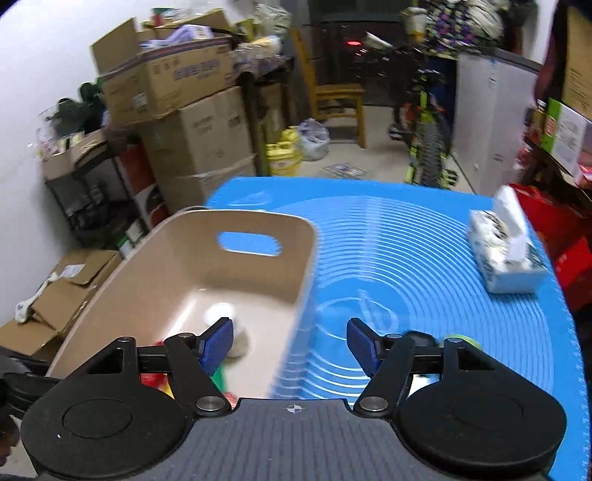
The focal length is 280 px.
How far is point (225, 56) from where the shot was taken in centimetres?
87.3

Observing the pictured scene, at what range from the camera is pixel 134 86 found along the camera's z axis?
2.070 feet

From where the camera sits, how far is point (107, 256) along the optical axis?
2.839 ft

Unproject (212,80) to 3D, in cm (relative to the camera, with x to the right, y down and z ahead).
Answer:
(-31.4, -68.6, 85.6)

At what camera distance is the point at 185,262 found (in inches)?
13.96

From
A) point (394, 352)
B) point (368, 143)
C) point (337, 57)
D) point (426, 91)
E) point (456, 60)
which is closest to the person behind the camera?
point (394, 352)

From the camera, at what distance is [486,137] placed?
3.503 ft

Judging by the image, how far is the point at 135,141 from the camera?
918 millimetres

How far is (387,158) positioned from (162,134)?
1.396 metres

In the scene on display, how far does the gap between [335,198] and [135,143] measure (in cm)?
90.4

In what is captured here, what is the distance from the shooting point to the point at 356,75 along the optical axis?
2.501m

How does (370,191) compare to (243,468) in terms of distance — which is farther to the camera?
(370,191)

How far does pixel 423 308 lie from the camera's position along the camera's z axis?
0.320 m

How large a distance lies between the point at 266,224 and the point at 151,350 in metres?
0.232

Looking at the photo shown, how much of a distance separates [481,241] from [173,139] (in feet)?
3.127

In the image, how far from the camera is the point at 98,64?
22.73 inches

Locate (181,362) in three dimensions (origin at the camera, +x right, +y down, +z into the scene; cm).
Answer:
(-3.4, 3.1, 7.5)

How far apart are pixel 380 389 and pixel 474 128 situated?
1.715 metres

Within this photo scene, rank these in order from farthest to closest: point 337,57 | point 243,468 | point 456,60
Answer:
point 337,57, point 456,60, point 243,468

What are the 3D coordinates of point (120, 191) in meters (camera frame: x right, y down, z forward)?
(-0.726, -0.286, 0.962)

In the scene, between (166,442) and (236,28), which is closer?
(166,442)

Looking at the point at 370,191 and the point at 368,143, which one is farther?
the point at 368,143

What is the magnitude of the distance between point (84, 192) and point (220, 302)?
3.665 ft
